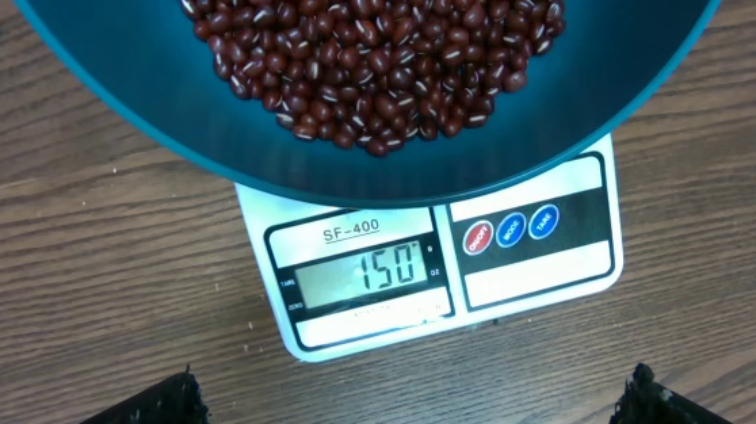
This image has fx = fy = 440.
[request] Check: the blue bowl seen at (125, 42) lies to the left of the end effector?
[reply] yep
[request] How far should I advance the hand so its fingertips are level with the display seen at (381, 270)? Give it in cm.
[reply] Around 8.9 centimeters to go.
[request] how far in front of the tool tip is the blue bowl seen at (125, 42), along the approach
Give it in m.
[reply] That'd be 0.049 meters.
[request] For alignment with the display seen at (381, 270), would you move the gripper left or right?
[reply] Should be left.
